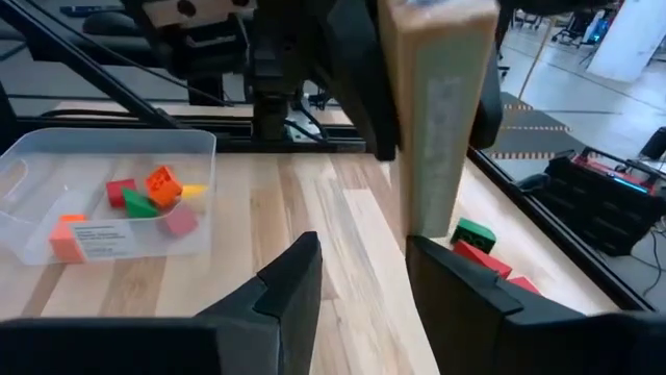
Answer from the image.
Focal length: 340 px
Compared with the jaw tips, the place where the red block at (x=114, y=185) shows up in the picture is higher.
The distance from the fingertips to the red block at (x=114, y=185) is 40.2 centimeters.
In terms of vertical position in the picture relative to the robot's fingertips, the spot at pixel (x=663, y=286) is further down.
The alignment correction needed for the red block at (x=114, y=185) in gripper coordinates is 27.7 centimeters to the left and 8.2 centimeters down.
